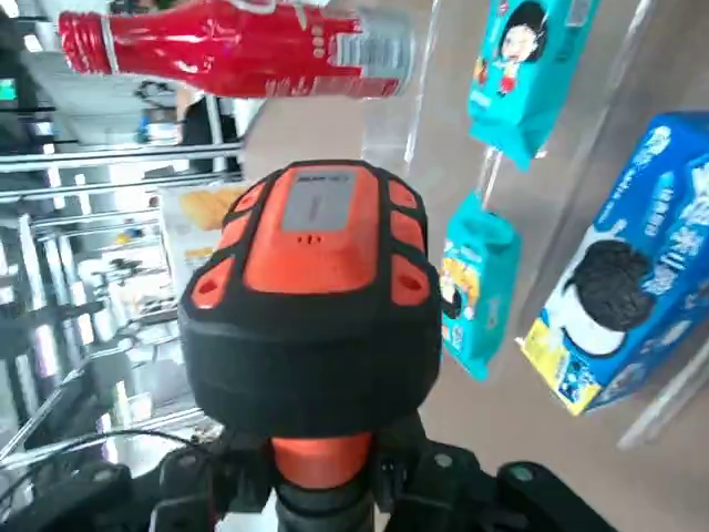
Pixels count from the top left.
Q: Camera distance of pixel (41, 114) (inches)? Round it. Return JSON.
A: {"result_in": 224}
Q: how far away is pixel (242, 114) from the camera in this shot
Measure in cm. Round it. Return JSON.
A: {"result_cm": 144}
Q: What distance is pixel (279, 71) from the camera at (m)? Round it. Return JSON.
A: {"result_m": 0.24}
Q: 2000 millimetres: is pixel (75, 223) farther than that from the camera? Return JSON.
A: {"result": true}
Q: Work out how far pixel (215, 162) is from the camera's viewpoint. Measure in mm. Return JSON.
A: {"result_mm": 2327}
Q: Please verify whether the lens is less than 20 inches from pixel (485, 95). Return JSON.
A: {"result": true}
